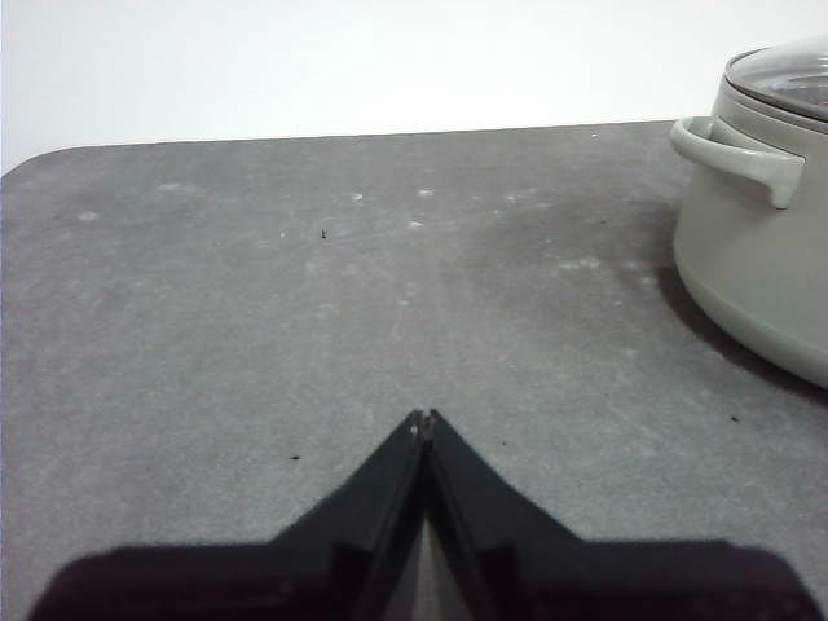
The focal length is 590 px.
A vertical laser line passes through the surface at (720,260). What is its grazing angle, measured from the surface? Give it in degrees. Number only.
1
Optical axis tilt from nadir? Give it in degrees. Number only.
57
